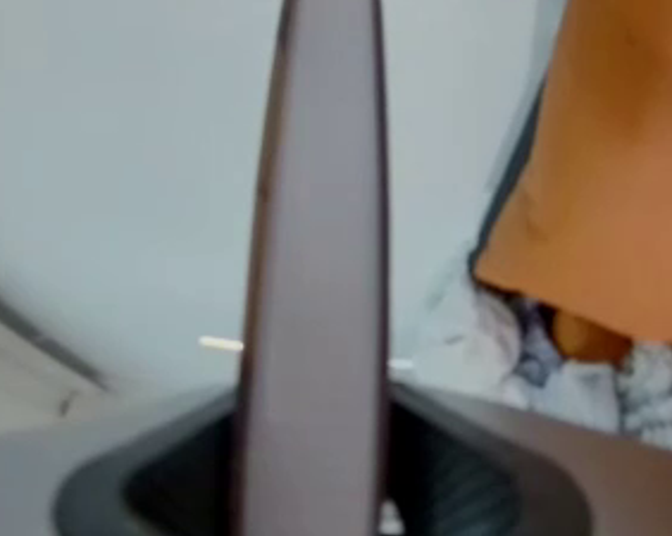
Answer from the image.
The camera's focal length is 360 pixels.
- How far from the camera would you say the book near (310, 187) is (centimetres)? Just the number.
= 10.6
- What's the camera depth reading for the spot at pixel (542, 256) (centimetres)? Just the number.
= 35.0
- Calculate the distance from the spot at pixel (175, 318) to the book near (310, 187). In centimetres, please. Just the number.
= 122.4
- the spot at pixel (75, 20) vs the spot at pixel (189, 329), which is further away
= spot at pixel (189, 329)
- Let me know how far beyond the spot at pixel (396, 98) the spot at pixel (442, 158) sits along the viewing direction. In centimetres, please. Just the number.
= 7.5
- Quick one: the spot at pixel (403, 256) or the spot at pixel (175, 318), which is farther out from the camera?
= spot at pixel (175, 318)
